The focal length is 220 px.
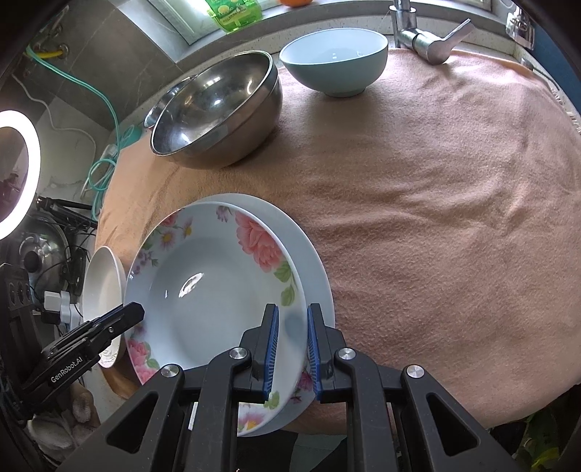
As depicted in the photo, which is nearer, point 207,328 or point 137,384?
point 207,328

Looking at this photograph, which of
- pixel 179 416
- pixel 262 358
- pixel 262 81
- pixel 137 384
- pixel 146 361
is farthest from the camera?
pixel 137 384

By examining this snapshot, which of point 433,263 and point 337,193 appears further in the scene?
point 337,193

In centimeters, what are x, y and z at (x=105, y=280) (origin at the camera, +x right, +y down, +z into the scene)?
(-30.5, 4.6, 27.1)

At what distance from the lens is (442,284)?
12.9cm

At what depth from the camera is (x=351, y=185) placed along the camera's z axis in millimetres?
169

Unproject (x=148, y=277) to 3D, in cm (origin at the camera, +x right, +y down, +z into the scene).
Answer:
(-13.7, 2.4, 18.1)

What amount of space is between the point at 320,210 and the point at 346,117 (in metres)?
0.10

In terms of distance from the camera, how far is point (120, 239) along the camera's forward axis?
27.6cm

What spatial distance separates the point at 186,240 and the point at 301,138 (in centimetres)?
14.0

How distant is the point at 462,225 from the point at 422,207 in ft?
0.12

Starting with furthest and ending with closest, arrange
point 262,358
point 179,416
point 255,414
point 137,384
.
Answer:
1. point 137,384
2. point 255,414
3. point 262,358
4. point 179,416

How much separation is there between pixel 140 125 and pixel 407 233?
69.3 cm

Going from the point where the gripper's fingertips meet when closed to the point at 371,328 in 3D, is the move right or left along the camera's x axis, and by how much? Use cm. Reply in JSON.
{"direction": "right", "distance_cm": 5.3}

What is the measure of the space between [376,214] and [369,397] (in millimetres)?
132

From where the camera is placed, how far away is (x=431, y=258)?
0.14 metres

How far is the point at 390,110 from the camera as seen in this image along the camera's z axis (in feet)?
0.56

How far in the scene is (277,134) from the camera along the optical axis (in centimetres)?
20.4

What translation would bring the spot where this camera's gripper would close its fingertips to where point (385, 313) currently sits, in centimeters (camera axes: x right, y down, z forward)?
(6.3, 0.5, 1.0)

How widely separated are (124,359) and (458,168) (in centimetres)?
44.2

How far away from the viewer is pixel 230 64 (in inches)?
7.00

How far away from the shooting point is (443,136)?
0.15 m

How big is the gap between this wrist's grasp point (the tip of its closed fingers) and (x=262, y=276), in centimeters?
3.4

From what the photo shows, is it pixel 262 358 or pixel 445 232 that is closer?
pixel 262 358

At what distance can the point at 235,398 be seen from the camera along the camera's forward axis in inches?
2.47

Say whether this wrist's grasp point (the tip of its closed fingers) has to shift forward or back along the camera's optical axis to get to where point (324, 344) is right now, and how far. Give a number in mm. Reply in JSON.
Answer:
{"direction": "back", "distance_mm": 44}

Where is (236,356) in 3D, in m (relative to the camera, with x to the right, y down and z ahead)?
(-0.021, 0.039, 0.075)
